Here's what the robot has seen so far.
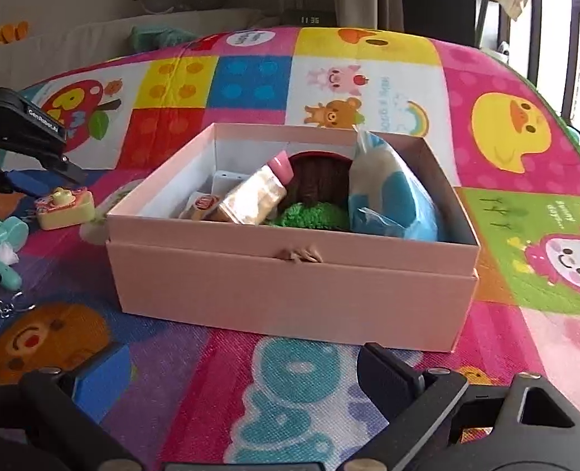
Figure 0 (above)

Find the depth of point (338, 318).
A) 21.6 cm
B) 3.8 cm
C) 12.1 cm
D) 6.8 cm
A
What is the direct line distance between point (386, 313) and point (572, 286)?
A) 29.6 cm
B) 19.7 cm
B
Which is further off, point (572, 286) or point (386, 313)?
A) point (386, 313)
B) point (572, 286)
B
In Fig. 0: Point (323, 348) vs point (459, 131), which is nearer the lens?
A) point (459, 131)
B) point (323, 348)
B
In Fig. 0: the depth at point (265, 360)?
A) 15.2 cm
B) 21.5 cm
B
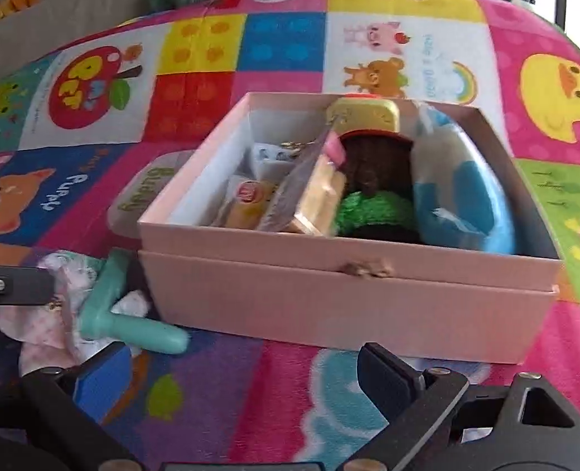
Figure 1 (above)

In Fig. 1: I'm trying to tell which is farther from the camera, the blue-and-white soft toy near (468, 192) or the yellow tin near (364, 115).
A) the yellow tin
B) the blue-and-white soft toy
A
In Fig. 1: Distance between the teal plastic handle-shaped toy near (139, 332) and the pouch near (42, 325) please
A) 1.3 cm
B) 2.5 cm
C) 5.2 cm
C
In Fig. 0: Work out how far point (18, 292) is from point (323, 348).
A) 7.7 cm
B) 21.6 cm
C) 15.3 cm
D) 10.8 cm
B
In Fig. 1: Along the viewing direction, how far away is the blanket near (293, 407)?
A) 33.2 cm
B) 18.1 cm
B
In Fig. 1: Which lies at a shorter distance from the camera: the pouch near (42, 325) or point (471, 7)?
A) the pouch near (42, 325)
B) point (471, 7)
A
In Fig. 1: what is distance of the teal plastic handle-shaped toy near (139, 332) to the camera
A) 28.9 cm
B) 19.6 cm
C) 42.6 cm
B
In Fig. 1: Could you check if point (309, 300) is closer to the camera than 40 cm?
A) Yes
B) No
A
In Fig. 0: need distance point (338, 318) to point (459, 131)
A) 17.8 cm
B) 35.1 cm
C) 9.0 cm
B
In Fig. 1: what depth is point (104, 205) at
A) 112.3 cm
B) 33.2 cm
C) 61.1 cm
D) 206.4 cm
B
